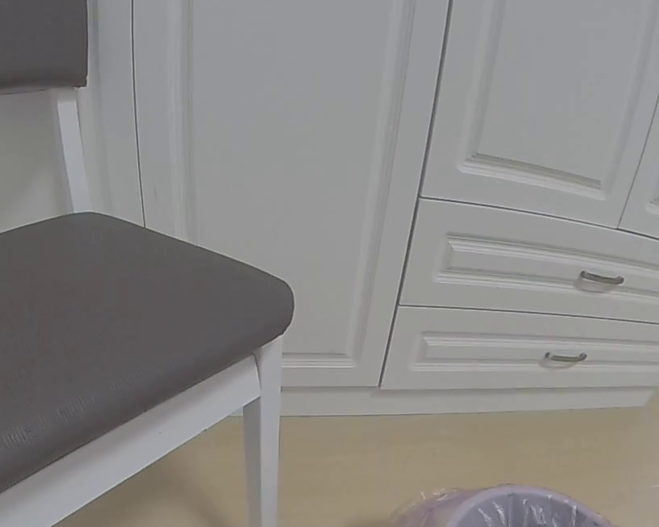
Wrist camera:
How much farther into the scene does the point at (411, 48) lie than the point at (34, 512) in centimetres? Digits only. 38
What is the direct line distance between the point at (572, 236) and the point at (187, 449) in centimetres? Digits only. 79
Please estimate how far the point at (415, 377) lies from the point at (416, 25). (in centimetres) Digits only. 59
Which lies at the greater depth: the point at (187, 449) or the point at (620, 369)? point at (620, 369)
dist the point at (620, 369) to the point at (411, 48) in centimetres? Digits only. 82
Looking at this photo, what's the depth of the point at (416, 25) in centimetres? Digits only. 55
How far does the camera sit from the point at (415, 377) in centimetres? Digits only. 78
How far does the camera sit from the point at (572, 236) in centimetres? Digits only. 70
